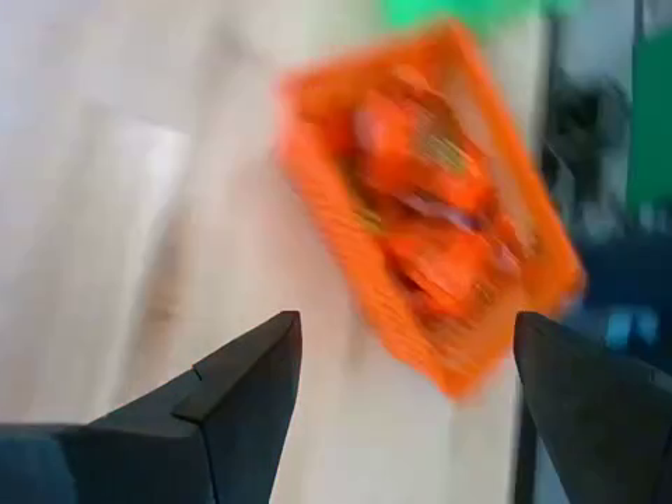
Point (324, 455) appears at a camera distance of 228 millimetres.
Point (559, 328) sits 90 millimetres from the camera.
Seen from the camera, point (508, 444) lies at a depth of 279 millimetres.
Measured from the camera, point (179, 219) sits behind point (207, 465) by 154 millimetres.
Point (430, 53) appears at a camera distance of 222 millimetres.
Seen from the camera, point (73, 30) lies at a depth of 206 millimetres.
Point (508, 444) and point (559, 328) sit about 226 millimetres from each other.
